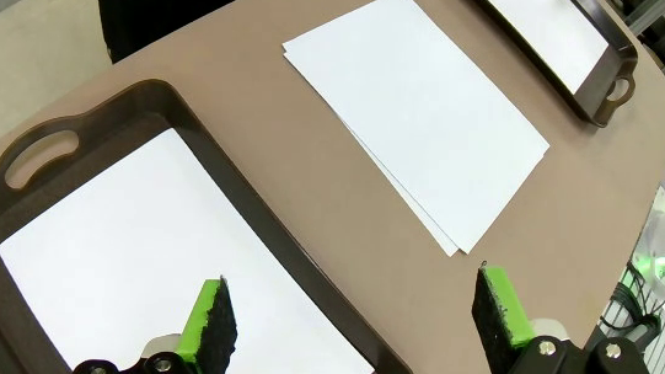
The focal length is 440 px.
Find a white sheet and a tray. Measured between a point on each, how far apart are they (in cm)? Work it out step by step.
White sheet: pixel (435, 122), depth ≈ 50.6 cm
Tray: pixel (33, 373), depth ≈ 28.4 cm
Difference across the image ≈ 43.7 cm
Depth difference = 50.6 - 28.4 = 22.2 cm
Total distance = sqrt(difference across the image^2 + depth difference^2) = sqrt(43.7^2 + 22.2^2) = 49.0 cm
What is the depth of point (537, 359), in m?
0.083
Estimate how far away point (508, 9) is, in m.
0.629
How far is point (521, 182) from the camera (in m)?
0.510
